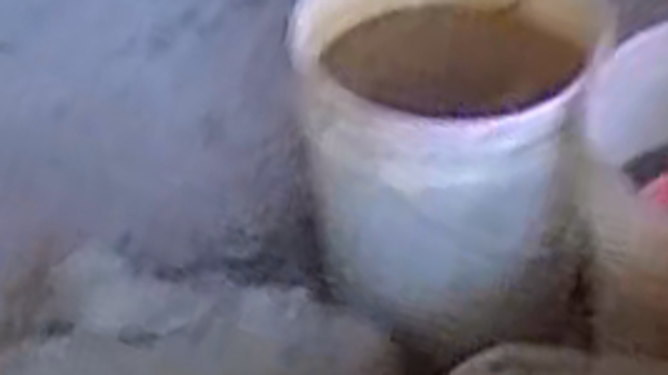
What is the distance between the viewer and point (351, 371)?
1.587 meters

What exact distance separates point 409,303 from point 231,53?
77.3 centimetres

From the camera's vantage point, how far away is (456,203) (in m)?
1.693

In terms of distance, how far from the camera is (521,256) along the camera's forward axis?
1.725 m

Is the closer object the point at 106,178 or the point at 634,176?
the point at 634,176

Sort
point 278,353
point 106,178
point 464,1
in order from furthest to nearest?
point 106,178, point 464,1, point 278,353

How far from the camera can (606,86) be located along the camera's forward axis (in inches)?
63.82

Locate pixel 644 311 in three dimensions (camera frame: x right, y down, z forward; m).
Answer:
(0.306, 0.122, 1.695)

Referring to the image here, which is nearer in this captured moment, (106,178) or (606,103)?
(606,103)

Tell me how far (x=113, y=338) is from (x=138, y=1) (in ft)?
3.243

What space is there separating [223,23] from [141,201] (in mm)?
340

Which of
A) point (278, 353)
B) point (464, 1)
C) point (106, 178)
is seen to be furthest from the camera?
point (106, 178)

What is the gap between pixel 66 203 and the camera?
7.218 feet

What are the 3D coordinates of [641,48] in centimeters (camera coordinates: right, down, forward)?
(28.9, -13.0, 161.1)

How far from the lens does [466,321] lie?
5.826 ft

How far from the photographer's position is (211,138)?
2.354 meters

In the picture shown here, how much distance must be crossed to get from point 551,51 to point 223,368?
1.596ft

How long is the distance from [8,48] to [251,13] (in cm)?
33.9

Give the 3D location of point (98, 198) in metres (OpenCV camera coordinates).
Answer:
(-0.297, 0.014, 2.221)

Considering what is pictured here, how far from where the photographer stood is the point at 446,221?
1698 mm

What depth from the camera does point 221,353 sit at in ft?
5.146

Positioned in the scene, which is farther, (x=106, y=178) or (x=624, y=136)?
(x=106, y=178)

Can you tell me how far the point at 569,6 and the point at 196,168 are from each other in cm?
71.4
